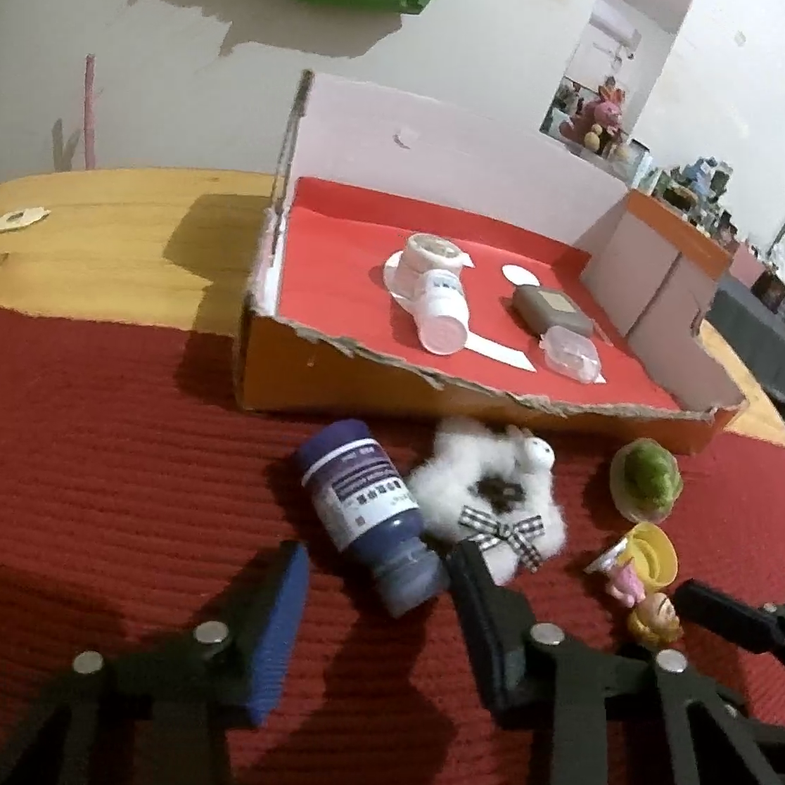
Would moving the purple bottle at <368, 512> a bit to the right, as the camera sees it, bring it sideways closer to the bow?
Yes
If someone said the purple bottle at <368, 512> is to the right of the bow in this photo, would they be right?
No
